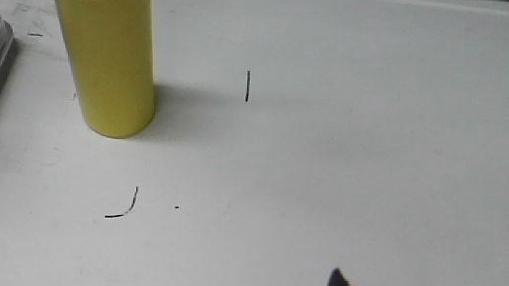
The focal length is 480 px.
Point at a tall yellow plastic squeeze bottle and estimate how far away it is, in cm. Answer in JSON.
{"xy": [103, 7], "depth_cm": 29.7}
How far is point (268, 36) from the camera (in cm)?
48.7
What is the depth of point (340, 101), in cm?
44.9
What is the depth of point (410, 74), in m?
0.47
